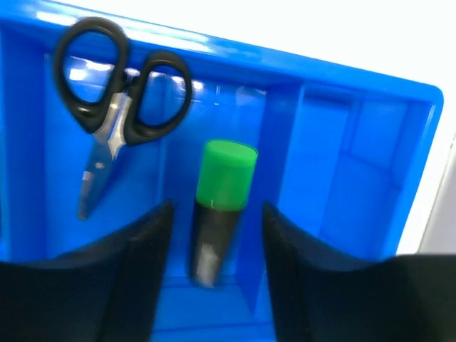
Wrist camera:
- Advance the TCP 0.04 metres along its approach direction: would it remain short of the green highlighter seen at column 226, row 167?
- No.
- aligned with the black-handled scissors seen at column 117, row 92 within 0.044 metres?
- No.
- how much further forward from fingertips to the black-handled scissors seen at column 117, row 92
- 0.03 metres.
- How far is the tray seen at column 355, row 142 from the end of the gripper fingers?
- 0.16 metres.
